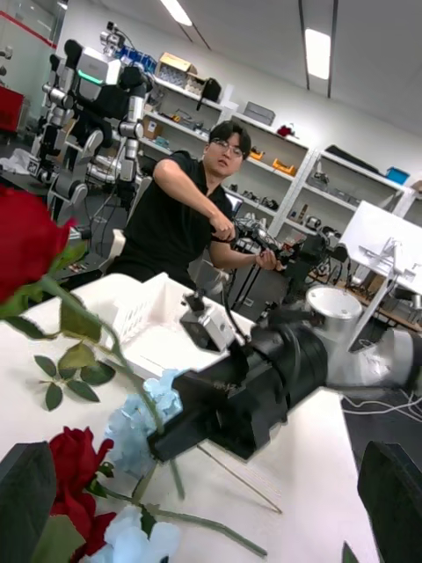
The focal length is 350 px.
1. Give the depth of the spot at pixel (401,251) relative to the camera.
Somewhere near 2.308m.
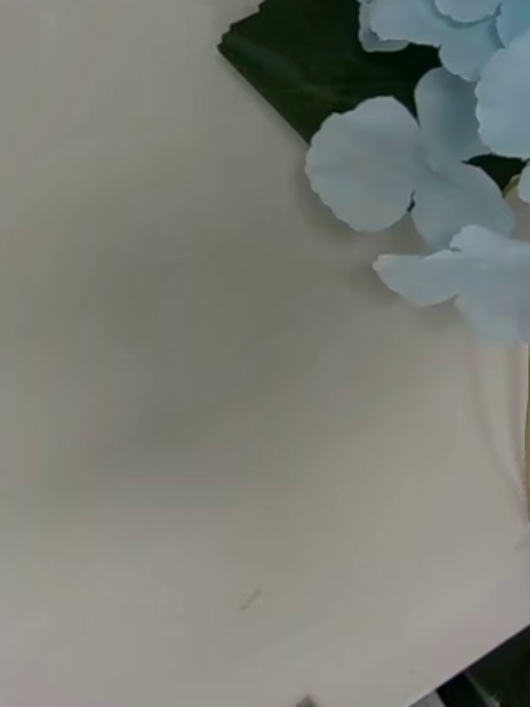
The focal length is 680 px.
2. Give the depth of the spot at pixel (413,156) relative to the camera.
Somewhere near 0.200m.
